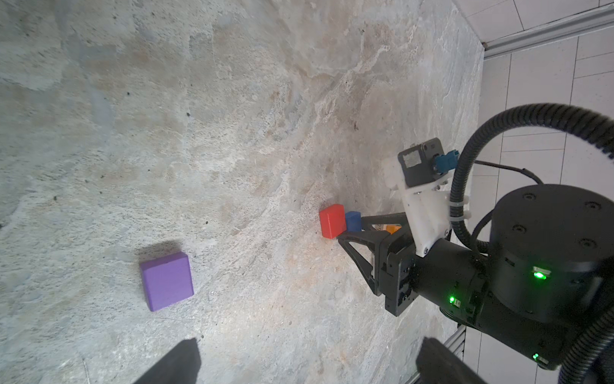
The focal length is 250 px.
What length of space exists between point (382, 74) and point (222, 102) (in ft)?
0.82

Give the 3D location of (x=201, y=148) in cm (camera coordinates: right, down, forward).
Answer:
(-8.4, -3.2, 20.5)

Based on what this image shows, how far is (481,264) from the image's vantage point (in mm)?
207

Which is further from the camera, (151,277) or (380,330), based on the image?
(380,330)

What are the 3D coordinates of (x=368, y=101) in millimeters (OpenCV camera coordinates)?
(82, -113, 349)

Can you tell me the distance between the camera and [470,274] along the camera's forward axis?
203mm

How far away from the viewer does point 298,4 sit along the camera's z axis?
0.26 m

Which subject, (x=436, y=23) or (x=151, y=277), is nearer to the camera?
(x=151, y=277)

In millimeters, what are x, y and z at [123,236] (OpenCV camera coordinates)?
(-125, 29, 172)

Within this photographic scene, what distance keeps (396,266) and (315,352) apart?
0.549 ft

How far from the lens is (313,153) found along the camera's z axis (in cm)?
28.6

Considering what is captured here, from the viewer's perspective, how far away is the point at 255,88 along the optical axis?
0.23 m

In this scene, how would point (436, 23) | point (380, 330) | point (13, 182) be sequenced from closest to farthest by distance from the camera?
point (13, 182) → point (380, 330) → point (436, 23)

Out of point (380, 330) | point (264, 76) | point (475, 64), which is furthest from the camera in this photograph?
point (475, 64)

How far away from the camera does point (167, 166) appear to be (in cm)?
18.9

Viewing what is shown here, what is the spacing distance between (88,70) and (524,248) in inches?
10.57

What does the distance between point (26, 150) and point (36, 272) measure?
0.07m

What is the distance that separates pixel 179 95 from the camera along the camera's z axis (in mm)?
193

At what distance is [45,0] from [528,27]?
854 millimetres

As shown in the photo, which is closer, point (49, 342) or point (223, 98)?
point (49, 342)

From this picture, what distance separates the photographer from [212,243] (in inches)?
8.41

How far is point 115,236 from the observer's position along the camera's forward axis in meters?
0.17

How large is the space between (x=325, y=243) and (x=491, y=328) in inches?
6.81
